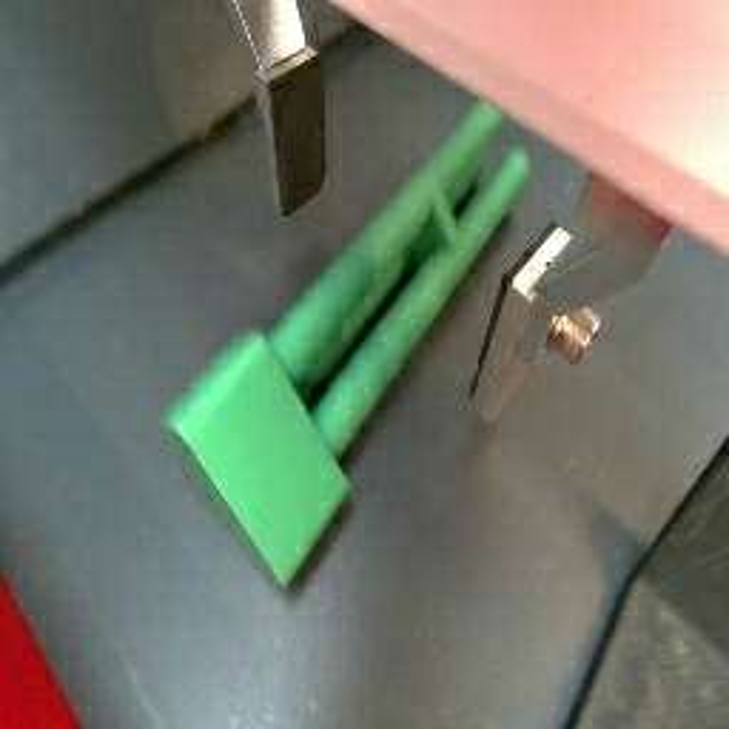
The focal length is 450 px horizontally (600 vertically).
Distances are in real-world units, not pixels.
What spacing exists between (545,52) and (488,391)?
7.8cm

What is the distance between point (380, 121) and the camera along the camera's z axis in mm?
215

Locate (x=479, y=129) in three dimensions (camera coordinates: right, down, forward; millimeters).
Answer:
(45, -65, 161)

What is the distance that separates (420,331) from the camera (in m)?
0.141

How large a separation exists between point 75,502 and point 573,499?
5.83 inches

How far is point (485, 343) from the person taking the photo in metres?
0.127

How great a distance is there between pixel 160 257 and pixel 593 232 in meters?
0.151

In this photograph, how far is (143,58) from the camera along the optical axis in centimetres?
18.4

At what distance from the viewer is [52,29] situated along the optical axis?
16.7 centimetres

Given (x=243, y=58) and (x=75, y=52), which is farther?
(x=243, y=58)

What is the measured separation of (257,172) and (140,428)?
0.101 metres

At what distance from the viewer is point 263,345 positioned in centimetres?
10.5

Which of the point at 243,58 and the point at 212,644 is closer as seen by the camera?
the point at 212,644

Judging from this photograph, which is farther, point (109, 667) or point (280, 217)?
point (280, 217)

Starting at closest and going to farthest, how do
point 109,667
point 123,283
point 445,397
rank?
point 109,667 < point 445,397 < point 123,283

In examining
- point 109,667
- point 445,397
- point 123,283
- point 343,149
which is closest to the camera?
point 109,667

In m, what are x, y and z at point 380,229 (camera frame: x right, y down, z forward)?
(0.007, -0.031, 0.135)

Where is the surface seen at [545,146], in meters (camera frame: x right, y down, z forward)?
(0.089, -0.078, 0.207)

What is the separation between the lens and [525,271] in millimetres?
108

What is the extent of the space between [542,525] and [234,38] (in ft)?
0.652

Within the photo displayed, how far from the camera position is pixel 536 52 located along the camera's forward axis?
0.216ft

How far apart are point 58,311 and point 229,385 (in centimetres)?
10.4

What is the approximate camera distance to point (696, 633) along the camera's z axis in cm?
11.0
